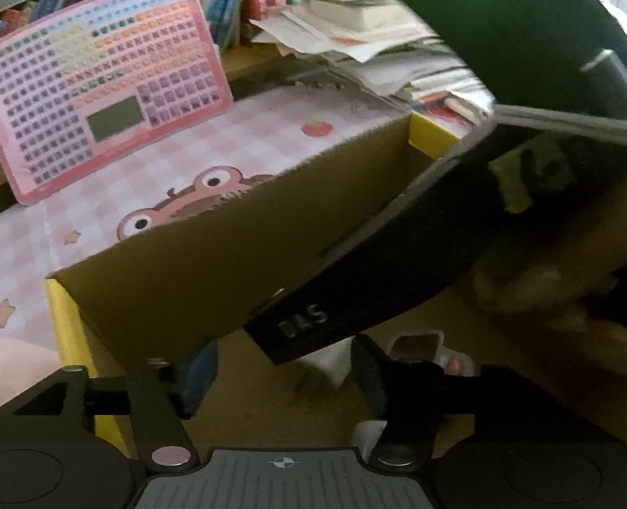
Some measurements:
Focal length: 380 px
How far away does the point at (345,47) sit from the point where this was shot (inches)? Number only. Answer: 15.7
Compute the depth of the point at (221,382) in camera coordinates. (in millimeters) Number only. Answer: 237
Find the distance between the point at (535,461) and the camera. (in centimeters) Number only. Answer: 5.4
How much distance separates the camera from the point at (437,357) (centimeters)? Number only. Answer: 19.7
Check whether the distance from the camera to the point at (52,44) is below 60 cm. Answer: yep
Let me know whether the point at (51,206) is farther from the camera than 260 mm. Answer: yep
